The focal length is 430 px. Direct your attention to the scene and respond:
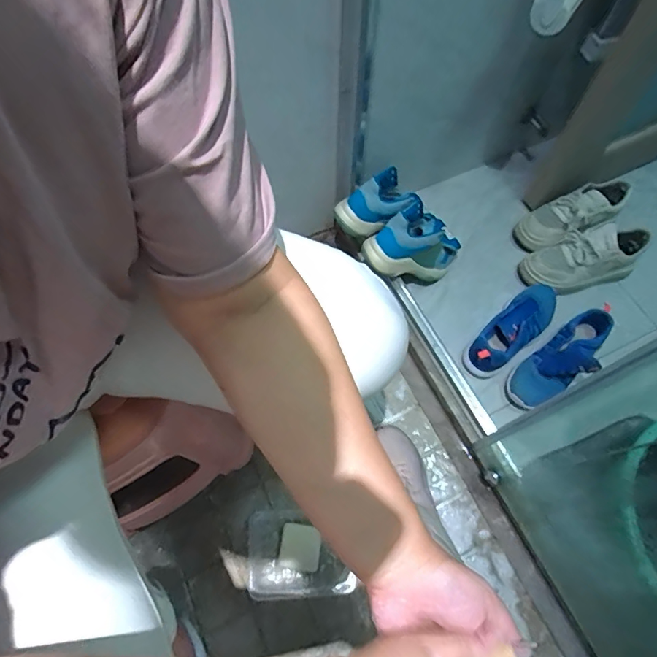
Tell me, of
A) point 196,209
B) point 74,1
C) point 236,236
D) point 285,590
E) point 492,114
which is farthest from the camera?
point 492,114

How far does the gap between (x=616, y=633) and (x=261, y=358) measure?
0.826 metres

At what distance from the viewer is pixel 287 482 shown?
1.097ft

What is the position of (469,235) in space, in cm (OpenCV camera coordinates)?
(36.7, -24.3, 112.0)

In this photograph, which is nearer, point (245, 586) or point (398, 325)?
point (398, 325)

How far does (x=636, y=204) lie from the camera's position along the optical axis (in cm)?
115.4

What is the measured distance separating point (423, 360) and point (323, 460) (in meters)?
0.639

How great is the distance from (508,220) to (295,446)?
3.221ft

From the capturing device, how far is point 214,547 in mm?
803

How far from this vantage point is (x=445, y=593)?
1.037ft

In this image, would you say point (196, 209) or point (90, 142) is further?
point (196, 209)

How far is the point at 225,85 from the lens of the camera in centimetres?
24.3

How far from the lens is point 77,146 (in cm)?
20.1

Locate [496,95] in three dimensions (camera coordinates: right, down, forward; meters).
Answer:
(0.361, -0.500, 0.924)

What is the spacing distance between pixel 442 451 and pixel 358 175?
0.623 meters

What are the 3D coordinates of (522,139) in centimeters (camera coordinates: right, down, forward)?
(53.8, -52.6, 119.2)

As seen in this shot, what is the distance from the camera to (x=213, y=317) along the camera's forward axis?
317 millimetres

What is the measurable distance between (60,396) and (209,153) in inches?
7.86

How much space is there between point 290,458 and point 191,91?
0.811 ft

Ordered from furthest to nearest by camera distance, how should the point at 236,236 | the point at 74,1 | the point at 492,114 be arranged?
the point at 492,114 > the point at 236,236 > the point at 74,1

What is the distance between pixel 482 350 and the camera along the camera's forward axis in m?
0.848

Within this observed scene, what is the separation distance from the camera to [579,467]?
855 millimetres

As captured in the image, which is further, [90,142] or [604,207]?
[604,207]
